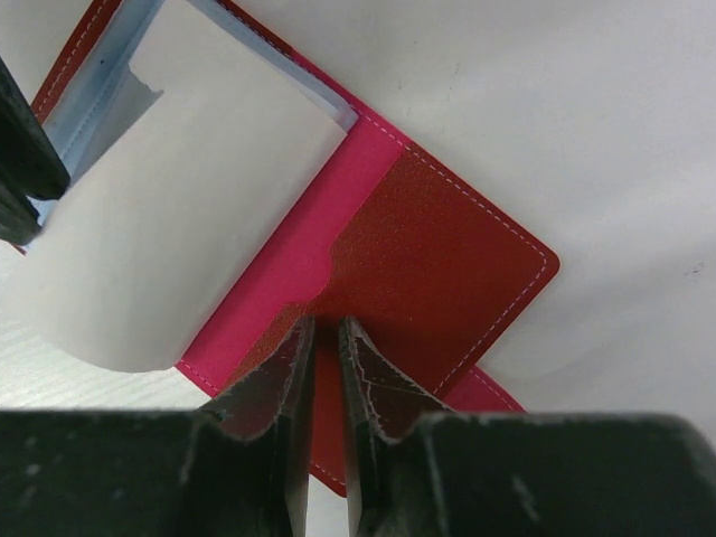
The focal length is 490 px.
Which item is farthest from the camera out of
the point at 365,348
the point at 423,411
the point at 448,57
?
the point at 448,57

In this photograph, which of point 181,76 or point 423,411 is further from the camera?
point 181,76

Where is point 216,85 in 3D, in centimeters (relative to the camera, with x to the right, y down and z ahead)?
(-3.9, -5.0, 12.9)

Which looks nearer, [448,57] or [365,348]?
[365,348]

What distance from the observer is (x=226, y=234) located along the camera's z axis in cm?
14.1

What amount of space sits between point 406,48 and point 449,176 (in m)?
0.040

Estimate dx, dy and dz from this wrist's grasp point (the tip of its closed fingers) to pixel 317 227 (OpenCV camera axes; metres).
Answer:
(-0.003, -0.030, 0.001)

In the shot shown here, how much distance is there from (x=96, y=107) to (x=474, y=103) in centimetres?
11.2

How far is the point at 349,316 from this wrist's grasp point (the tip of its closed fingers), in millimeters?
8

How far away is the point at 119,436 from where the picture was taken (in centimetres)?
3.2

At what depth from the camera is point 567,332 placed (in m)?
0.155

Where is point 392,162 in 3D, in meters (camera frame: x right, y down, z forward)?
(0.010, -0.032, 0.146)

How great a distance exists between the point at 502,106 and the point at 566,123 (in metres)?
0.019

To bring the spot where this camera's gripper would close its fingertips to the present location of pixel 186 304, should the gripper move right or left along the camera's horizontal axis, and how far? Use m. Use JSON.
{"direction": "left", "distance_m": 0.042}

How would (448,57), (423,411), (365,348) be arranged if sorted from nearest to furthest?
1. (423,411)
2. (365,348)
3. (448,57)

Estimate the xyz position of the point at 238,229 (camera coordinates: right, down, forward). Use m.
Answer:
(-0.036, -0.011, 0.142)

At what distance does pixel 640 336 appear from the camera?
0.508 feet

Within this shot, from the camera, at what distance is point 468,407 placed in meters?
0.158

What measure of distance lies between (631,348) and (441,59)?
107mm

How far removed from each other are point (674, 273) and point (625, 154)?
1.55 inches

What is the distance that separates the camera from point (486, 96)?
0.145 metres

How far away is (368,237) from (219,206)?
0.046 m

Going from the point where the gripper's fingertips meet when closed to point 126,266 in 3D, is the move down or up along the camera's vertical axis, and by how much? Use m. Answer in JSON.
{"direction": "up", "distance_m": 0.018}

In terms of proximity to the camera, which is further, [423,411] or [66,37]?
[66,37]

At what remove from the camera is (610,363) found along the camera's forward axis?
0.156 meters

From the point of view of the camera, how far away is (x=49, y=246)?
131mm

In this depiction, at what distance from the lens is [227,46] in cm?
13.0
